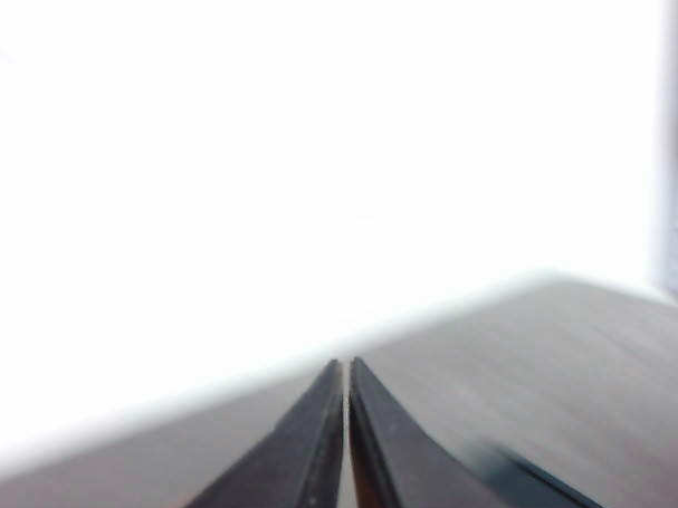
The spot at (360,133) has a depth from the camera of 78.6 centimeters.
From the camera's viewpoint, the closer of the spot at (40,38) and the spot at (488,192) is the spot at (40,38).
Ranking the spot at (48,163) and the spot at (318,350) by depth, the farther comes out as the spot at (318,350).
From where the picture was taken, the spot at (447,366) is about 81.0 centimeters away.
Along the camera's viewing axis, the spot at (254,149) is 70.8 centimeters out.
